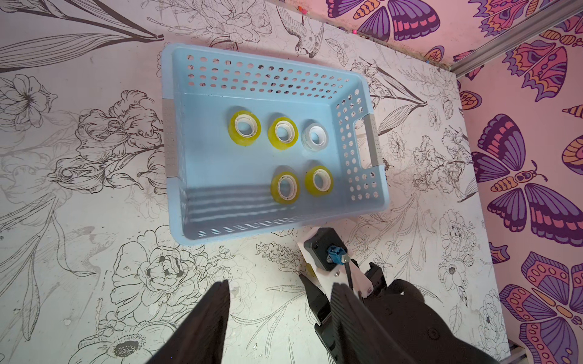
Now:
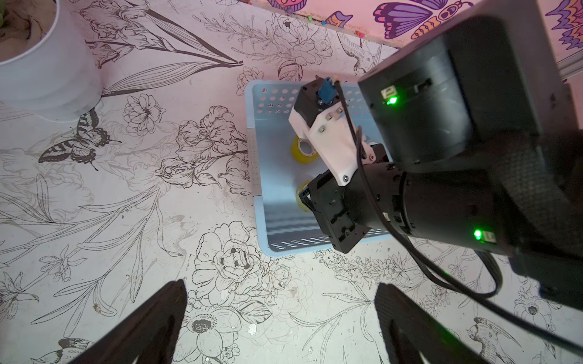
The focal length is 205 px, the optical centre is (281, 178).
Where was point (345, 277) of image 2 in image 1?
[289, 268]
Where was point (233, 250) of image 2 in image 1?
[162, 259]
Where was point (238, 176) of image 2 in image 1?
[164, 174]
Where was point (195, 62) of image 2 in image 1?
[97, 34]
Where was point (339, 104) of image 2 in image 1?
moved
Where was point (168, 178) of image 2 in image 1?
[68, 183]
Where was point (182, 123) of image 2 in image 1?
[82, 112]
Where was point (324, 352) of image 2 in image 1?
[269, 346]
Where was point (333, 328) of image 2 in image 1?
[279, 320]
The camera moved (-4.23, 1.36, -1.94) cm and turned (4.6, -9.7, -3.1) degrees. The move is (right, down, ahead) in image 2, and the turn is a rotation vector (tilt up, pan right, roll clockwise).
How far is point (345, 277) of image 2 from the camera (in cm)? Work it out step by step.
Match in image 1: (289, 268)
Lens distortion: small, but non-square pixels can throw off triangulation
Depth ≈ 31.9 cm
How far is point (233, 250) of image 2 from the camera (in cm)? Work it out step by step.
Match in image 1: (162, 259)
Lens distortion: small
Without the rotation = (162, 259) rotated by (-4.6, 9.7, 3.1) degrees = (197, 266)
Parallax in x = 197 − 233 = -36 px
Pixels from centre = 197 − 281 = -84 px
Depth = (focal length × move right − pixels from centre × move ahead) ÷ parallax = (205 × (-4.23) − (-84) × (-1.94)) ÷ (-36) = (-867.15 − 162.96) ÷ (-36) = -1030.11 ÷ (-36) = 28.6 cm
